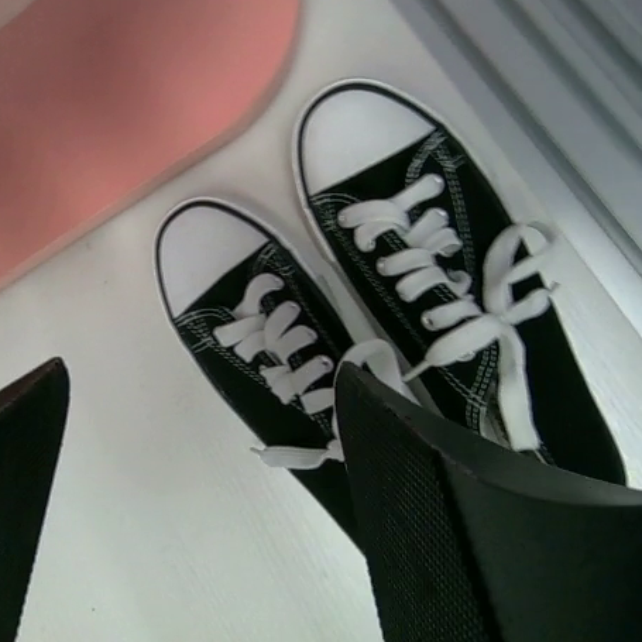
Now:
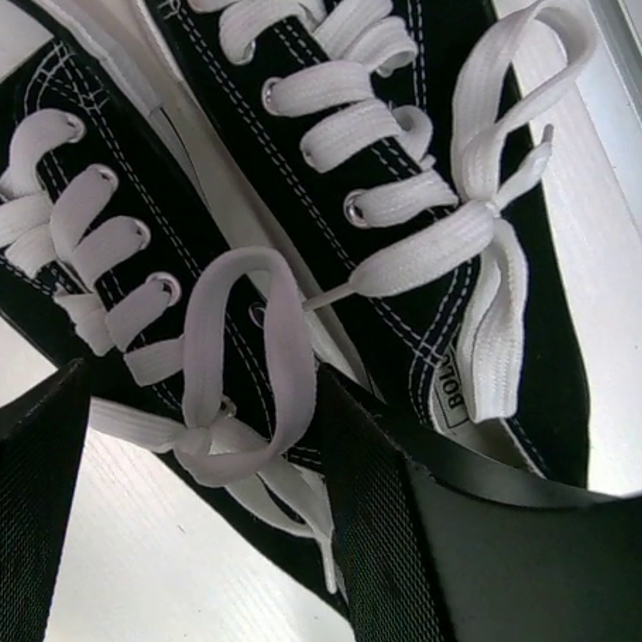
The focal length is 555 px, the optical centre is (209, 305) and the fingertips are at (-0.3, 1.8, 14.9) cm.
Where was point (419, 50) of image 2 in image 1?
[465, 243]
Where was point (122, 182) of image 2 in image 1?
[301, 310]
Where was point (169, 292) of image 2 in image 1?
[326, 365]
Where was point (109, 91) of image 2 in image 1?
[295, 266]
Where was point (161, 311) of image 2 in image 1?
[322, 374]
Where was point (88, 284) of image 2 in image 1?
[282, 359]
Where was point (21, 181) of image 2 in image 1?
[249, 308]
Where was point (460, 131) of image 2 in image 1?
[487, 282]
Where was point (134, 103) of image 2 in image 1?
[308, 273]
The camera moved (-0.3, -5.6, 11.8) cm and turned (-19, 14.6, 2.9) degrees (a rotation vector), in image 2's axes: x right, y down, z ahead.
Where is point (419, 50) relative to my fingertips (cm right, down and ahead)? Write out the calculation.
Match in image 1: (465, 243)
Lens distortion: small
Corrected for the turn = (465, 243) rotated by (19, -14.6, -2.9) degrees = (315, 45)
Parallax in x = 315 − 419 = -104 px
Pixels from centre = 315 − 209 = 106 px
Depth = (focal length × move right − pixels from centre × move ahead) ÷ parallax = (555 × (-0.3) − 106 × 11.8) ÷ (-104) = (-166.5 − 1250.8) ÷ (-104) = -1417.3 ÷ (-104) = 13.6 cm
Right of the camera ≈ 5.3 cm
Down from the camera ≈ -6.4 cm
Offset = (right, down, depth) − fingertips = (5.3, -6.4, 13.6) − (-0.3, 1.8, 14.9) = (5.6, -8.2, -1.3) cm
Would the fingertips close on that exact spot? no
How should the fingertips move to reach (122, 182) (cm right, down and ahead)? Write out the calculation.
Match in image 1: (301, 310)
Lens distortion: small
Corrected for the turn = (301, 310) rotated by (19, -14.6, -2.9) degrees = (154, 118)
Parallax in y = 118 − 182 = -64 px
Pixels from centre = 118 − 305 = -187 px
Depth = (focal length × move down − pixels from centre × move ahead) ÷ parallax = (555 × (-5.6) − (-187) × 11.8) ÷ (-64) = (-3108 − (-2206.6)) ÷ (-64) = -901.4 ÷ (-64) = 14.1 cm
Right of the camera = (x − centre x) × depth ÷ focal length = (122 − 209) × 14.1 ÷ 555 = -2.2 cm
Down from the camera = (y − centre y) × depth ÷ focal length = (182 − 305) × 14.1 ÷ 555 = -3.1 cm
Offset = (right, down, depth) − fingertips = (-2.2, -3.1, 14.1) − (-0.3, 1.8, 14.9) = (-1.9, -4.9, -0.8) cm
Would the fingertips close on that exact spot? no
